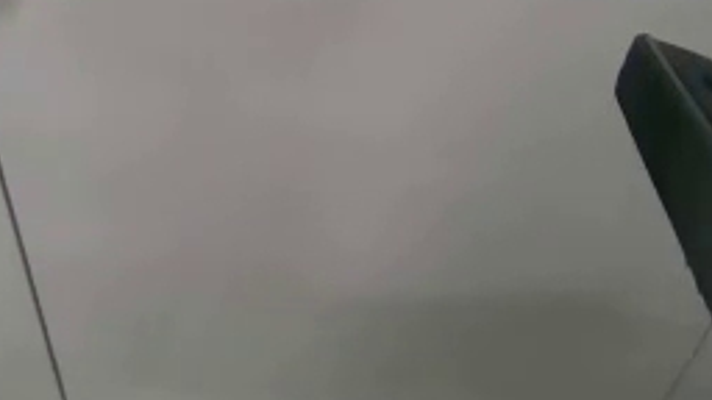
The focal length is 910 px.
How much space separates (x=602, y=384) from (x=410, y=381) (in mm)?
125

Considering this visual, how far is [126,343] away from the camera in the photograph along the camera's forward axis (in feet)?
1.820

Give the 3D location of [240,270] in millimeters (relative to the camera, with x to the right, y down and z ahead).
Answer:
(-65, 39, 501)

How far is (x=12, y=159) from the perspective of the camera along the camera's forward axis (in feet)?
1.370

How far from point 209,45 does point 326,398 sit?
324mm

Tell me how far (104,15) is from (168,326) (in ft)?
0.792

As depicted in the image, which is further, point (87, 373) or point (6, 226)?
point (87, 373)

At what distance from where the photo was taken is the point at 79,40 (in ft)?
1.191

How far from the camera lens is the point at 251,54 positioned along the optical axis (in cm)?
37.9

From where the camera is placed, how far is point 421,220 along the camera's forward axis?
47.8 cm

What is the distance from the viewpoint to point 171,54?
1.229ft

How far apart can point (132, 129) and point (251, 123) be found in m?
0.055

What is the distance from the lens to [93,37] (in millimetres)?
364

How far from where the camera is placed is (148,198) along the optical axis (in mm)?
448

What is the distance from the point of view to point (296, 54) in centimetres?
38.1

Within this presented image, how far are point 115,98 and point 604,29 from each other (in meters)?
0.210

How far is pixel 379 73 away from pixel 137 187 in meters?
0.135

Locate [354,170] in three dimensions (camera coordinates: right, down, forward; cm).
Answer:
(-0.3, -1.4, 44.3)

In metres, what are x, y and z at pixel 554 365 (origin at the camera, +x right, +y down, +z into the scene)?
(0.121, 0.102, 0.603)
